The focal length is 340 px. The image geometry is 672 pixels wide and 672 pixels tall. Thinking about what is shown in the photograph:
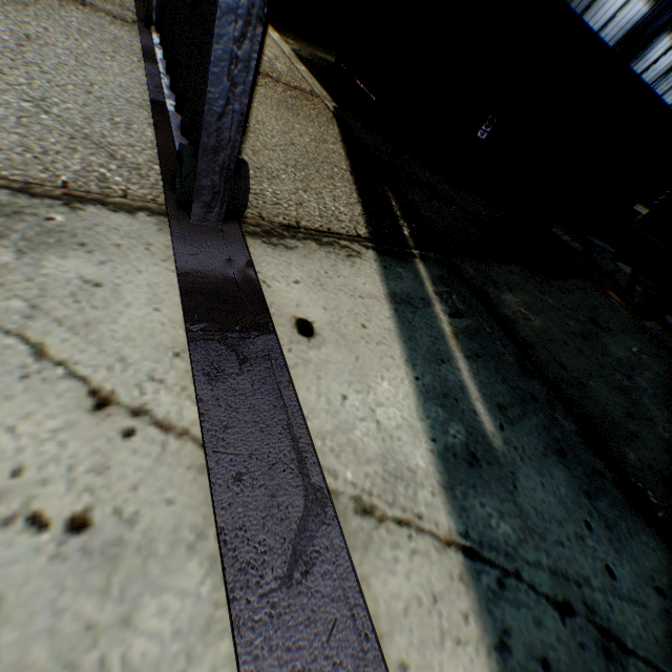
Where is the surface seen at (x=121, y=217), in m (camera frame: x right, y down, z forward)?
(-1.38, -0.76, 2.16)

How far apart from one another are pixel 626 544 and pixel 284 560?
226 cm

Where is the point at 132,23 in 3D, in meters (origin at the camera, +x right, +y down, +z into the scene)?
(-2.82, -4.33, 4.66)

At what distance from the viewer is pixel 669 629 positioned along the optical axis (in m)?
1.85

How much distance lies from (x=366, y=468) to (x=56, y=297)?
69.1 inches

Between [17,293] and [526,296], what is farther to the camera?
[526,296]

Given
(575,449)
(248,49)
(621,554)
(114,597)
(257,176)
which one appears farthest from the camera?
(257,176)

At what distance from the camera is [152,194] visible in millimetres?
2443

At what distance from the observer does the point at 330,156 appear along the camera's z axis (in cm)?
446

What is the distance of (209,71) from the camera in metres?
1.72

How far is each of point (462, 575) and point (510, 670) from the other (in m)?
0.35

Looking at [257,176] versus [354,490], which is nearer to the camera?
[354,490]

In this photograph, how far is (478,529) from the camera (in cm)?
176

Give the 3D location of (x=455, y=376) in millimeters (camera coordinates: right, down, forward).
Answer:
(895, 304, 2523)

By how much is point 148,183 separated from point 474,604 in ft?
10.7

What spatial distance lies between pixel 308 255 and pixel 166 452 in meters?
1.84

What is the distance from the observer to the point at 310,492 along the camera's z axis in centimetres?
148

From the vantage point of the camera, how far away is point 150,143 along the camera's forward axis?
2.88 m

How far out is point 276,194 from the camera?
320 centimetres

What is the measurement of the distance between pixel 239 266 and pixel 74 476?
57.2 inches

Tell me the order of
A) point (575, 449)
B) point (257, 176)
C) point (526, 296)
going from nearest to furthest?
point (575, 449), point (257, 176), point (526, 296)

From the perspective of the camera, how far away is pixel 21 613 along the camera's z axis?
97 cm

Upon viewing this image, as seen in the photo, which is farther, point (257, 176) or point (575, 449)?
point (257, 176)
